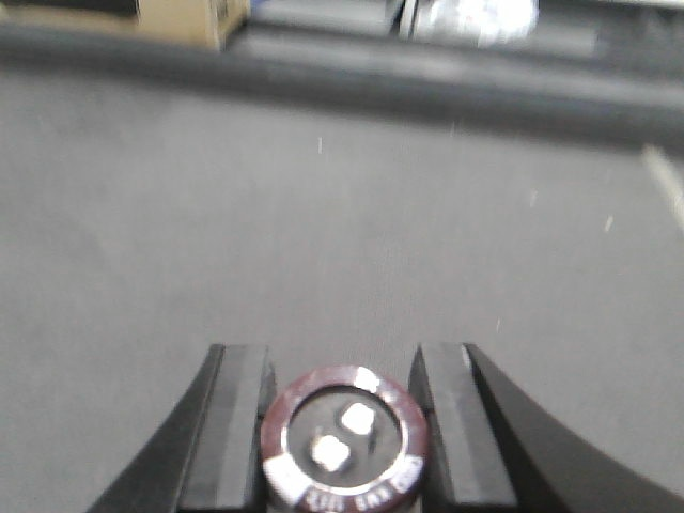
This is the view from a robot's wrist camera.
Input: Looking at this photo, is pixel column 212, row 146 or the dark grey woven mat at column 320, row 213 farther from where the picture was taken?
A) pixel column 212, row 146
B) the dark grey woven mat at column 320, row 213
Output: A) pixel column 212, row 146
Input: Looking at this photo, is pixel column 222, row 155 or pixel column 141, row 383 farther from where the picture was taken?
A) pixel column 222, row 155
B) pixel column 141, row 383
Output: A) pixel column 222, row 155
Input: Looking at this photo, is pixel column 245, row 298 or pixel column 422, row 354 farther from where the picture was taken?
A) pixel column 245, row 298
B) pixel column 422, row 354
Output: A) pixel column 245, row 298
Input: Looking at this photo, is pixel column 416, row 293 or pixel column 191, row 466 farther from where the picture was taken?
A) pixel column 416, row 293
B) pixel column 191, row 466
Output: A) pixel column 416, row 293
